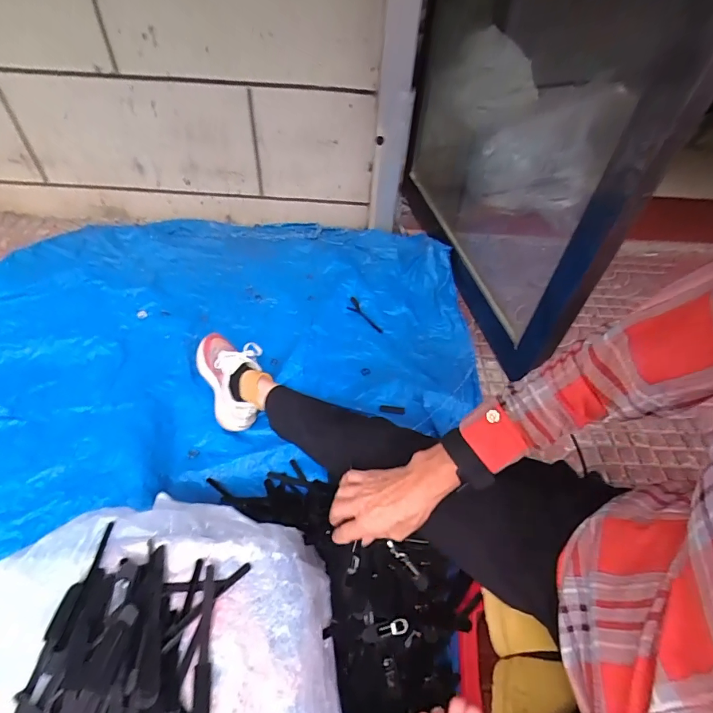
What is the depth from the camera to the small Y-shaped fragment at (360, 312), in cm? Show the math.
Edges: (349, 299), (383, 333)
Physical size across the line of sight ≈ 12.8 cm
Apparent size = sqrt((383 - 349)^2 + (333 - 299)^2) = 48 px
Focal length ≈ 410 px
Distance = focal length * physical size / apparent size = 410 * 12.8 / 48 = 109.3 cm
